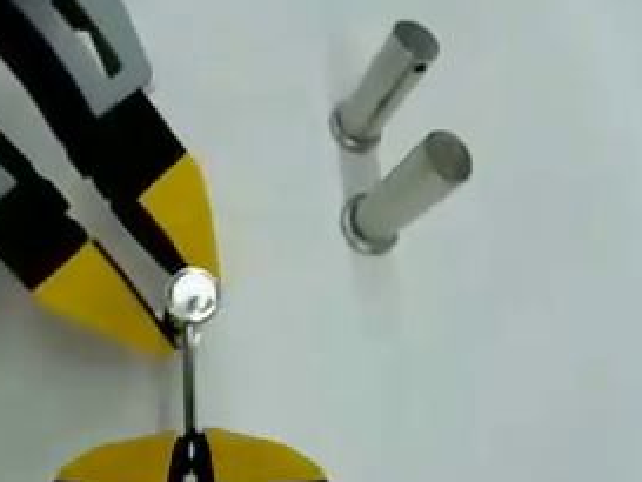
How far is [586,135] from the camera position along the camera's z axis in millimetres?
296

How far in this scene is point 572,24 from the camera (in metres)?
0.35

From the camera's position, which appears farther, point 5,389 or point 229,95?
point 229,95

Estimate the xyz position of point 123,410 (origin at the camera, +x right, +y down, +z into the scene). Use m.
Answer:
(-0.065, 0.060, 0.155)

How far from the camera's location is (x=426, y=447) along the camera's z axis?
0.19 meters

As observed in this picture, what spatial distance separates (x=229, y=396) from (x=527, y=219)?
17.4cm

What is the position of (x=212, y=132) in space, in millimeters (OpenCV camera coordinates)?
(-44, -45, 202)

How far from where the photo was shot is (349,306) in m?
0.20

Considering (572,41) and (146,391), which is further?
(572,41)

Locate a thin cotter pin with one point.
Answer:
(184, 386)

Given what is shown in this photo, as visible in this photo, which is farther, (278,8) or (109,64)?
(278,8)

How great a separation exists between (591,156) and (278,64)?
0.21 m

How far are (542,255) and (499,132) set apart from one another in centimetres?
6.9

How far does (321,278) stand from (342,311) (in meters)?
0.01

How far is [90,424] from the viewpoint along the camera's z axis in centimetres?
14.9

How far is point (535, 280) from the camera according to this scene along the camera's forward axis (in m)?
0.24

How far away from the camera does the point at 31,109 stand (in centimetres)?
17.7

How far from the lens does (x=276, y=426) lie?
0.567 feet
